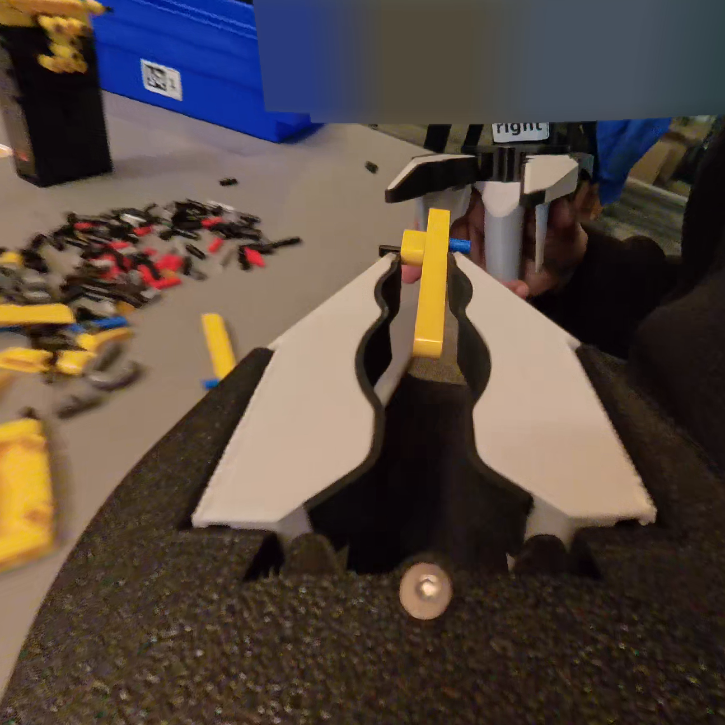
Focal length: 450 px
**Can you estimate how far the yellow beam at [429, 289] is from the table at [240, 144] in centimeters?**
43.6 centimeters

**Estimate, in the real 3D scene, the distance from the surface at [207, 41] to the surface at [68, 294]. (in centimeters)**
33.4 centimeters

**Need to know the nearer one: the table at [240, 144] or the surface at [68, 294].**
the surface at [68, 294]

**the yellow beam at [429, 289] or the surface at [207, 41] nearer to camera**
the yellow beam at [429, 289]

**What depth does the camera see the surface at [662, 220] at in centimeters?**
288.3 centimeters

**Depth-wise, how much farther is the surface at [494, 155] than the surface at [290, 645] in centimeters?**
20.2 centimeters

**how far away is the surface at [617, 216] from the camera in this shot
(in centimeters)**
273.1 centimeters

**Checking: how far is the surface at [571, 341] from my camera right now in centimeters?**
9.1 centimeters

